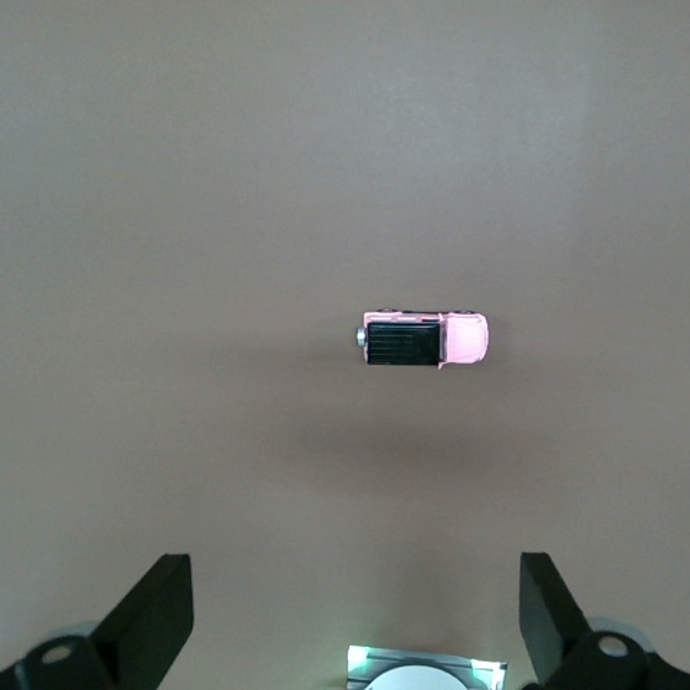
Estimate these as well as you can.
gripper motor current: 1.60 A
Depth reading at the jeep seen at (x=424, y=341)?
21.4 inches
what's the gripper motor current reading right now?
the gripper motor current is 1.60 A.
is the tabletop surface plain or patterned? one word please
plain
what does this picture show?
a small pink toy jeep with a black roof sits on a plain greyish-brown surface, with black gripper fingers at the bottom corners and a partly visible object with greenish lights at the bottom edge.
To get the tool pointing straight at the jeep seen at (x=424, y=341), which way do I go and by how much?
1.6 inches right and 1.5 inches up
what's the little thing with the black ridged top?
a pink toy car
